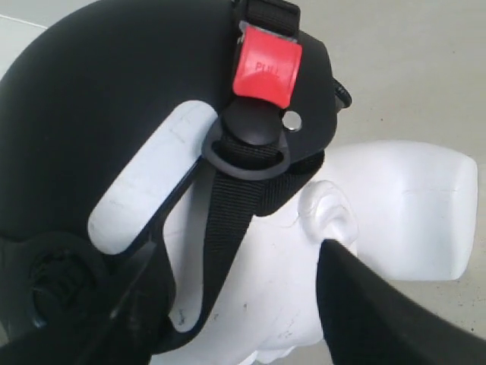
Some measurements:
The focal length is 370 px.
Find the left/right offset of the helmet at pixel (114,84) relative to the tips of the gripper. Give it in centimeters. Count right as positive.
-5.1
what's the forward distance to the helmet at pixel (114,84) from the fingertips along the gripper's axis
Give it in centimeters.
5.4
